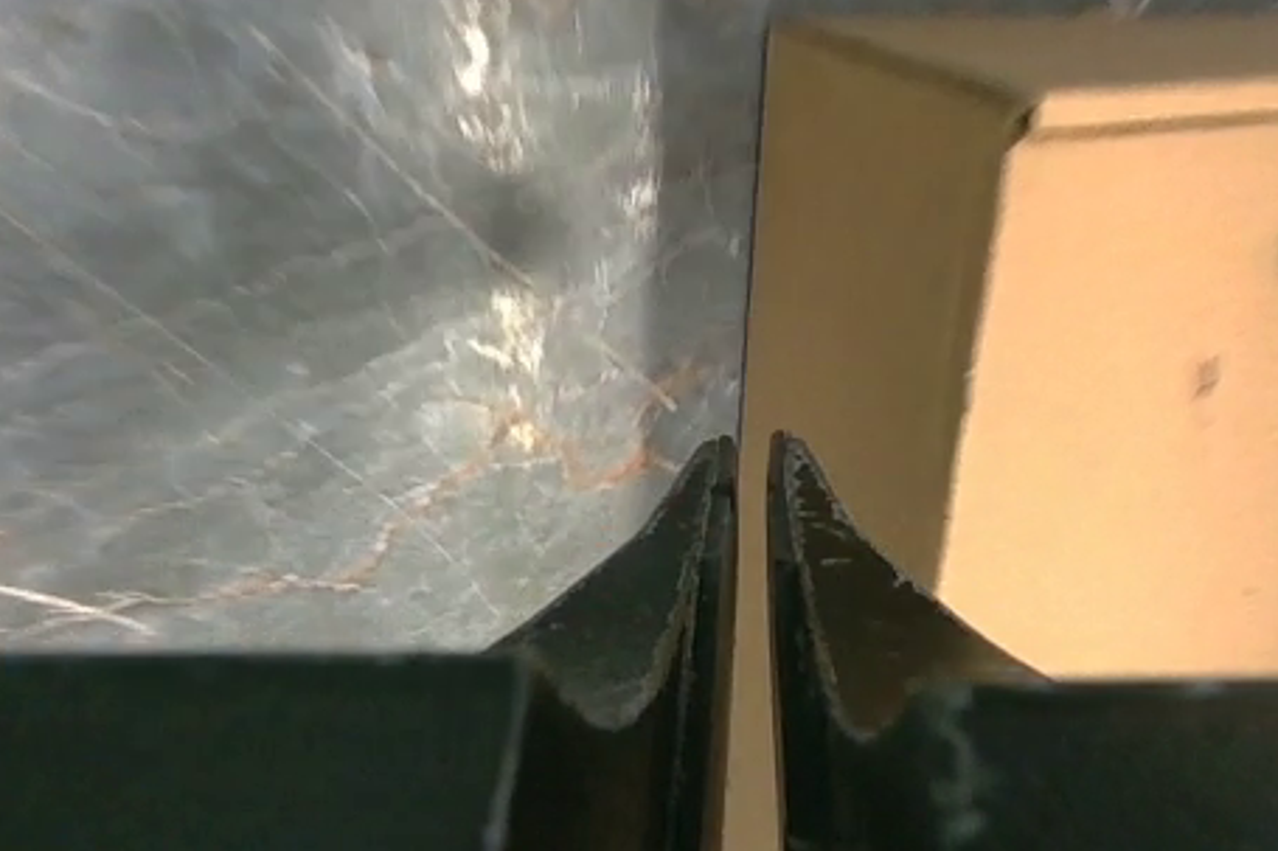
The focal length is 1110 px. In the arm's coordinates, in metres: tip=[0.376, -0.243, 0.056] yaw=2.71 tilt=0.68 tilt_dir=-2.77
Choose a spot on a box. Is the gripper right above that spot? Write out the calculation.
Box: at (1181, 332)
Where the gripper would land: (617, 345)
Gap right in the picture ≈ 0.067 m
Gap up in the picture ≈ 0.010 m
Picture right, in the arm's axes = (cos(yaw), sin(yaw)) = (cos(2.71), sin(2.71)) = (-0.908, 0.418)
Picture up, in the arm's axes = (-sin(yaw), cos(yaw)) = (-0.418, -0.908)
Move = gap right · picture right + gap up · picture up = 0.067 · (-0.908, 0.418) + 0.010 · (-0.418, -0.908) = (-0.065, 0.019) m
New position = tip + move = (0.376, -0.243) + (-0.065, 0.019) = (0.311, -0.224) m
Length of the move = √((-0.065)² + 0.019²) = 0.068 m
Lined up (within 0.02 m)? 0.068 ≥ 0.02, so no
